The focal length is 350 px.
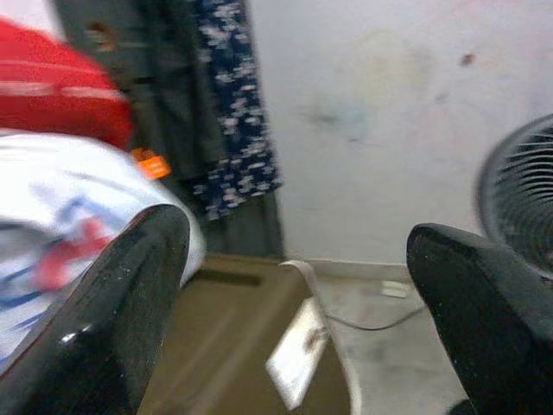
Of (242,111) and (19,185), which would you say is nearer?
(19,185)

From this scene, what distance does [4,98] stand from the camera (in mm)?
332

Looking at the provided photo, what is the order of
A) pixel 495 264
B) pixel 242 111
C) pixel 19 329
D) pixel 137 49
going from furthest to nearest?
pixel 242 111, pixel 137 49, pixel 19 329, pixel 495 264

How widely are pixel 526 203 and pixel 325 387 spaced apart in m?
0.415

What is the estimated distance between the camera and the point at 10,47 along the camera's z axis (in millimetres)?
351

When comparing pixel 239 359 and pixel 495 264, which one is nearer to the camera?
pixel 495 264

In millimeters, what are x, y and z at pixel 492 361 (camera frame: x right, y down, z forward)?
(40, 29, 66)

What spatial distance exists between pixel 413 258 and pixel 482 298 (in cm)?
3.3

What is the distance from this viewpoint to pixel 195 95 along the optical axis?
33.90 inches

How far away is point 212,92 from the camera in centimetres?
88.5

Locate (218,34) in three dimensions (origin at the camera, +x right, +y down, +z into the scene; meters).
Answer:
(-0.167, -0.484, 0.961)

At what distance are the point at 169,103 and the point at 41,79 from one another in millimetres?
517

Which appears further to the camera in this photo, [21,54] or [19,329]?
[21,54]

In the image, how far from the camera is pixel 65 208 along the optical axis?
284 millimetres

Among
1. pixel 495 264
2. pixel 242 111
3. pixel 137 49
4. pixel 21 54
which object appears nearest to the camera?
pixel 495 264

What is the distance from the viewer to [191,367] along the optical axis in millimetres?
283

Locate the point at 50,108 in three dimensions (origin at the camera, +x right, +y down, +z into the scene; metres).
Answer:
(-0.240, -0.106, 0.367)

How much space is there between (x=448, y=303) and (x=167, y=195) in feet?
1.263

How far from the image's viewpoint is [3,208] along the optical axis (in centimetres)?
24.6

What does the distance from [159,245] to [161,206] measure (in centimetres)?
2.4

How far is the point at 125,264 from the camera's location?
2.61 inches

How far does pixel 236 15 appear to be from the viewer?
1.022 m

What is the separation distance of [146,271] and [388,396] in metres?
1.071
